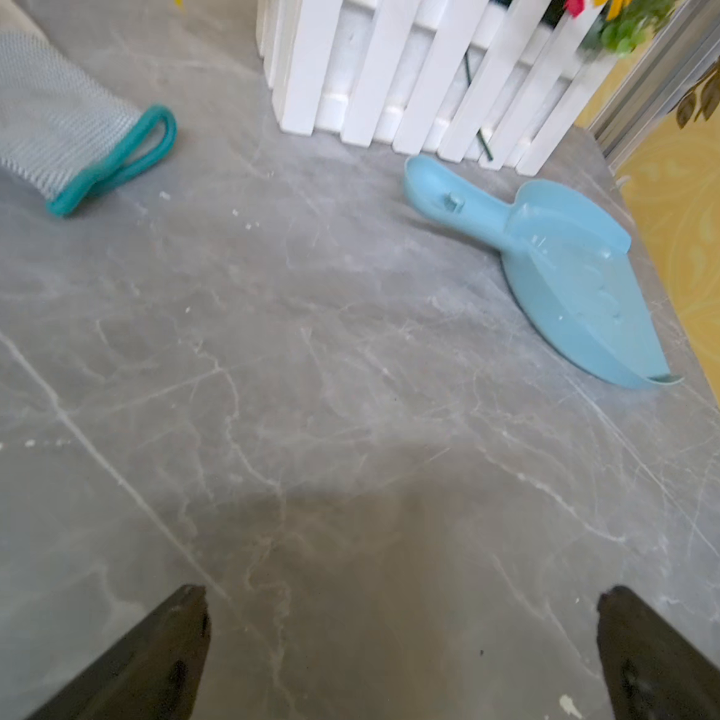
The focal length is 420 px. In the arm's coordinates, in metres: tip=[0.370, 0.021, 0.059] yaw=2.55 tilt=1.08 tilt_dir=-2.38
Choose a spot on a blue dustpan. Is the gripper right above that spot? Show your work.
Blue dustpan: pixel (563, 244)
Going straight down, the gripper lands at: (333, 622)
Offset right in the image ≈ 0.142 m
Offset up in the image ≈ 0.219 m
Image right, in the arm's axes = (cos(yaw), sin(yaw)) = (cos(2.55), sin(2.55)) = (-0.830, 0.558)
Image up, in the arm's axes = (-sin(yaw), cos(yaw)) = (-0.558, -0.830)
Move = offset right × image right + offset up × image up = 0.142 × (-0.830, 0.558) + 0.219 × (-0.558, -0.830) = (-0.240, -0.103) m
Target = tip + move = (0.370, 0.021) + (-0.240, -0.103) = (0.130, -0.082) m
Length of the move = √((-0.240)² + (-0.103)²) = 0.261 m
Lined up (within 0.02 m)? 0.261 ≥ 0.02, so no
